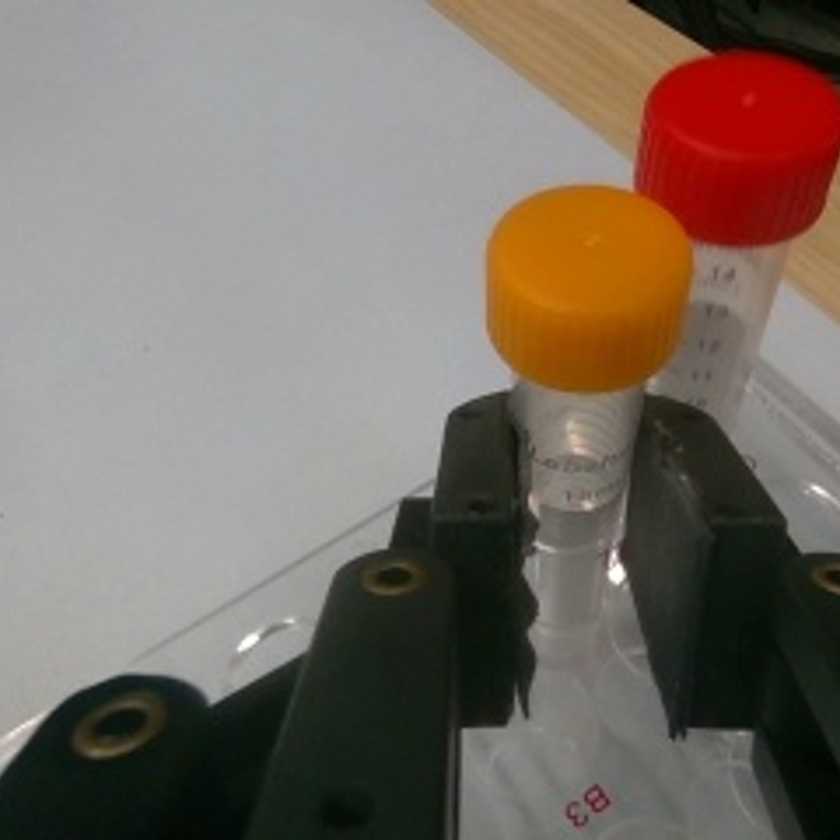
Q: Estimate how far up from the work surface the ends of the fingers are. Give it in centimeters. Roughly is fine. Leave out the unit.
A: 8
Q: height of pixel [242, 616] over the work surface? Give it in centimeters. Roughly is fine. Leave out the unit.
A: 0
